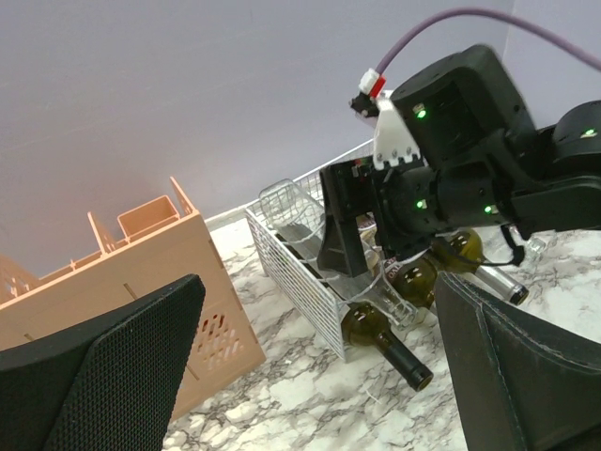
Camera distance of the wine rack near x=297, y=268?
0.482 m.

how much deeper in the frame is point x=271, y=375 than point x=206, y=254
0.144 m.

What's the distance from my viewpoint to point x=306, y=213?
0.564 m.

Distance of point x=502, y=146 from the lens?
0.244 m.

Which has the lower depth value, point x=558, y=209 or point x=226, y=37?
Point x=558, y=209.

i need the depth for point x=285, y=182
0.560 m.

